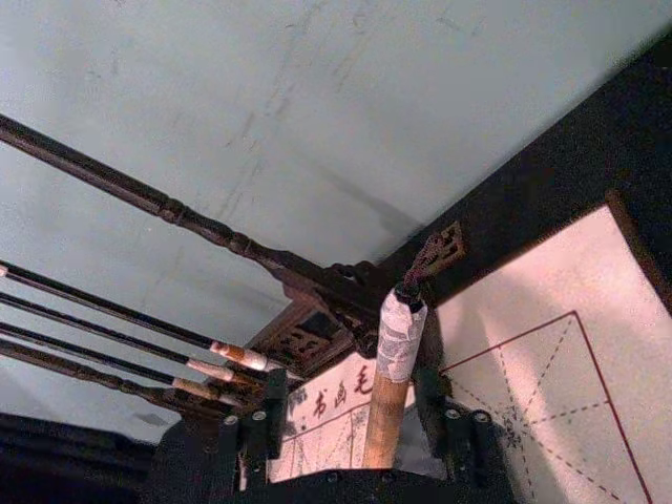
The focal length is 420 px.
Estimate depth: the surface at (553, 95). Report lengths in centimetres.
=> It's about 29.1 cm away.
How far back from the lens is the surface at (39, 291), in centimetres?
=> That's 51.5 cm.
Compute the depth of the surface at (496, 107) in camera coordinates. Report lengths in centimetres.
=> Looks like 30.1 cm.
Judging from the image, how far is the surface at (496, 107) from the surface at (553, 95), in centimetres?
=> roughly 3.9 cm
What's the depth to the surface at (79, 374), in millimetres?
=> Its depth is about 377 mm.
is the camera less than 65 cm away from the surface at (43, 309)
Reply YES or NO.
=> YES
